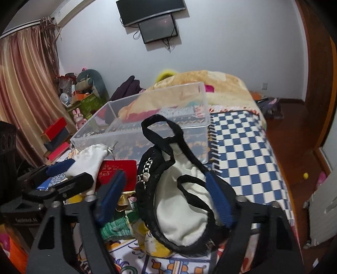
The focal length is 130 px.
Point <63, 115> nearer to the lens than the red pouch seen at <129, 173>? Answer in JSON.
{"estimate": false}
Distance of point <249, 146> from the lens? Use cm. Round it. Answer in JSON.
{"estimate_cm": 18}
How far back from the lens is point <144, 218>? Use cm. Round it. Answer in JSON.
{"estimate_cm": 10}
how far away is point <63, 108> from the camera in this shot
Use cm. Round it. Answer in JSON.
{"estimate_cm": 140}
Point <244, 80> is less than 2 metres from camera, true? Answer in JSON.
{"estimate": true}
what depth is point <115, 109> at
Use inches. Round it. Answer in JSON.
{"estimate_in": 13}
